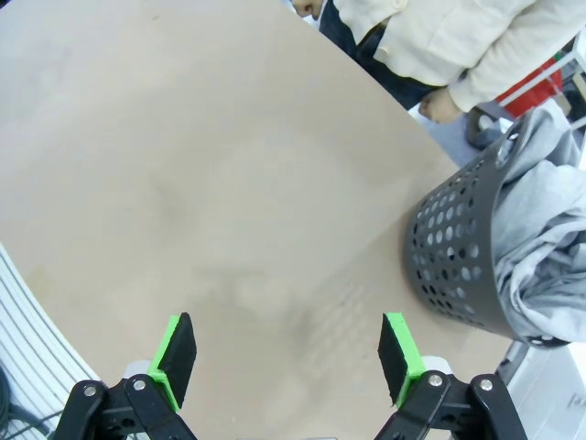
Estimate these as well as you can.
Looking through the camera, the spot at (210, 164) is about 41 centimetres away.
In the real scene, the spot at (267, 204) and the spot at (210, 164) are separated by 9 centimetres, point to point.
Measured point to point, the spot at (248, 122) and the spot at (322, 378) are 34 centimetres apart.
From the lens, the spot at (322, 378) is about 39 centimetres away.
From the camera's viewpoint, the closer of the spot at (124, 216) and the spot at (208, 61) is the spot at (124, 216).
The direct distance between the spot at (208, 61) and the spot at (124, 216) works out to 25 centimetres.
From where the picture was taken, the spot at (267, 204) is about 41 centimetres away.
